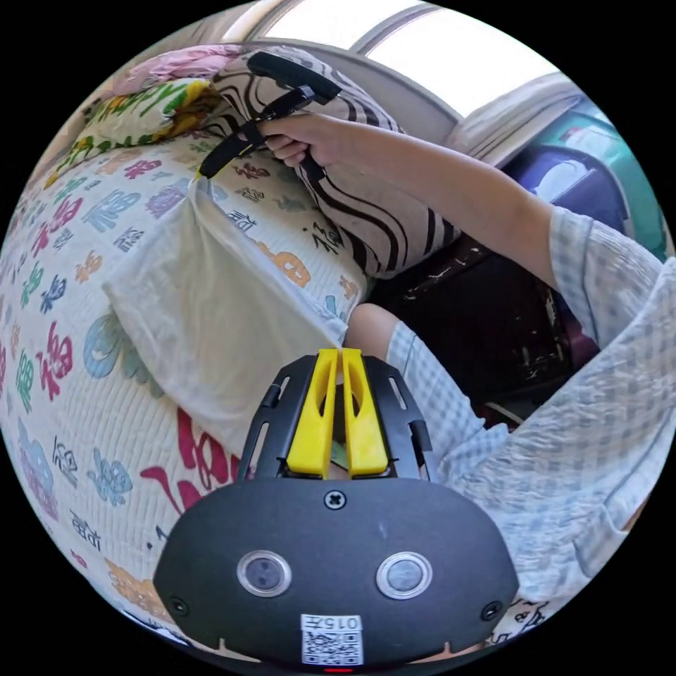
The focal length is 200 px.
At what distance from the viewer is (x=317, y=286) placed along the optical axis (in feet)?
1.305

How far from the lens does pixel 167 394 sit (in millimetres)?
193
